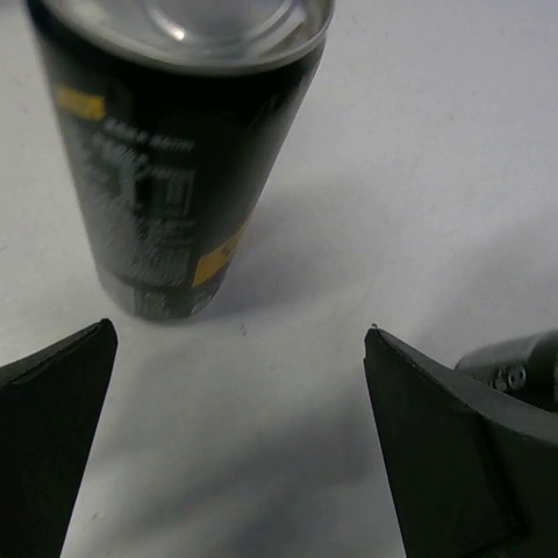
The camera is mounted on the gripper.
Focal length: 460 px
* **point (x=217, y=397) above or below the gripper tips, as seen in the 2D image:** below
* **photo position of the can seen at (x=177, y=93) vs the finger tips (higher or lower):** higher
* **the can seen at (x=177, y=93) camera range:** 0.08 m
